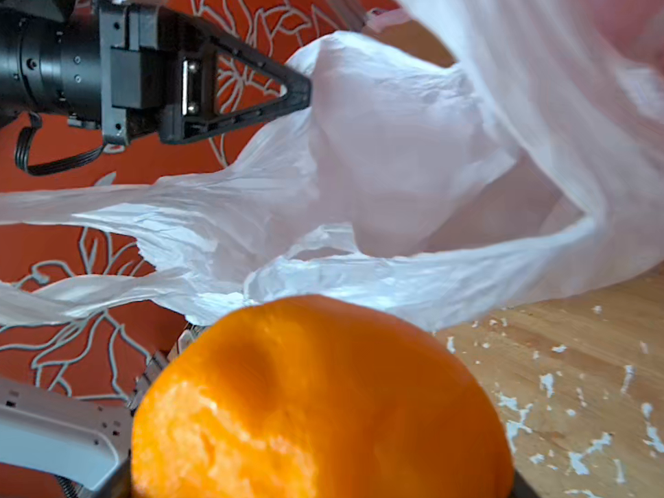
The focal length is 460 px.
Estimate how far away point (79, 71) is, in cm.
27.6
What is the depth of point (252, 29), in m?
0.859
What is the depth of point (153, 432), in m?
0.078
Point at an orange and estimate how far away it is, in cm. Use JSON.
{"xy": [323, 463], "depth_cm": 6.4}
